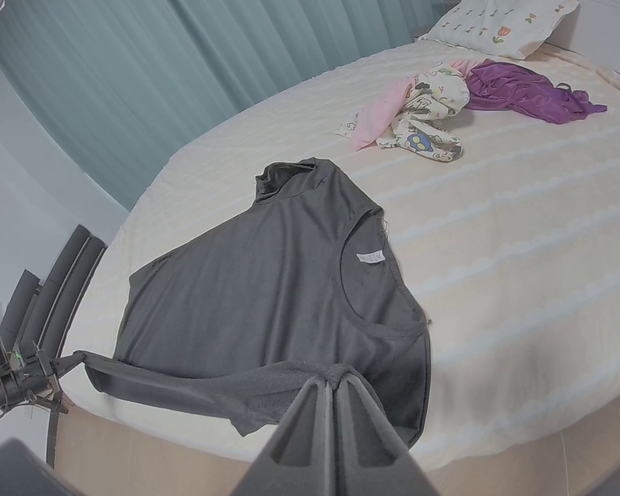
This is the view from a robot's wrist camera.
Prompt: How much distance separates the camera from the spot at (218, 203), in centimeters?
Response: I'd estimate 55.6 cm.

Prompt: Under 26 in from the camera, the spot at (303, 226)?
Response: yes

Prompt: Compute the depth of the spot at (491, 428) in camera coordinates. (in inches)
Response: Around 5.0 in.

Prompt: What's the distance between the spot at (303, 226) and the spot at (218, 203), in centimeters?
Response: My estimate is 30.8 cm.

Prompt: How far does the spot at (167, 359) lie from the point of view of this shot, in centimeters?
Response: It's about 32.0 cm away.

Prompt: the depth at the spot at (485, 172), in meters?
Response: The camera is 0.273 m from the spot at (485, 172).

